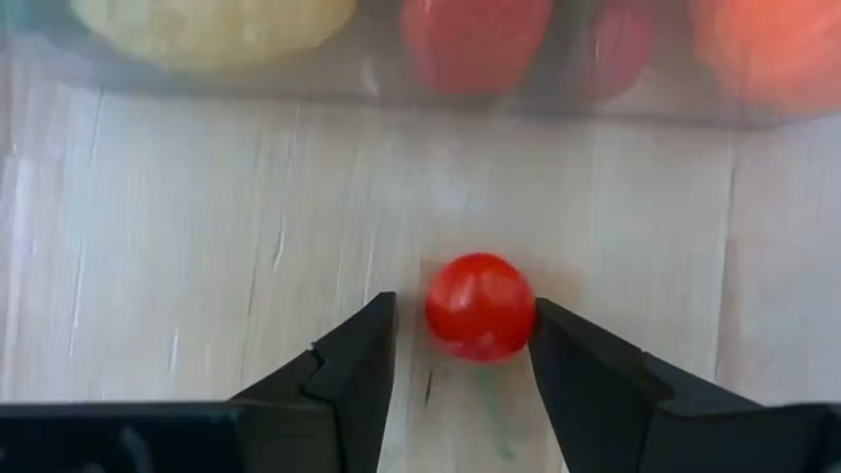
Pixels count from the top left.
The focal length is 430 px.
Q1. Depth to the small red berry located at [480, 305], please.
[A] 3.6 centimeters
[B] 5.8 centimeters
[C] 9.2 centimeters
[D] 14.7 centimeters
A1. C

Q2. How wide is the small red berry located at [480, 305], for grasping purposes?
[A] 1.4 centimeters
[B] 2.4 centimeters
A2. B

